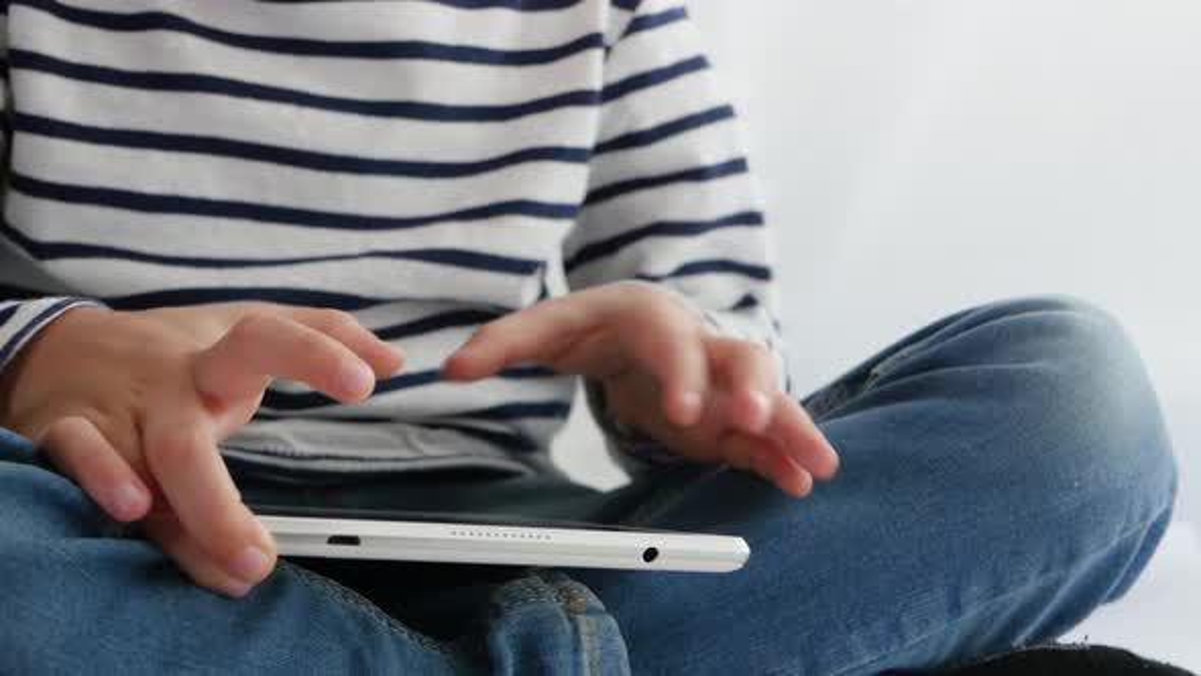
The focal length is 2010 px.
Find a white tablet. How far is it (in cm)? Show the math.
Pixel: (493, 542)
Opposite edges: (265, 526), (750, 554)
Size in the image = sqrt((750 - 265)**2 + (554 - 526)**2) = 486 px
Real size ~ 11.8 cm
Depth = focal length * real size / size in the image = 2010 * 11.8 / 486 = 48.8 cm
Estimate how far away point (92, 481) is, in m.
0.485
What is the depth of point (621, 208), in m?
0.699
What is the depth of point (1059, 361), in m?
0.597
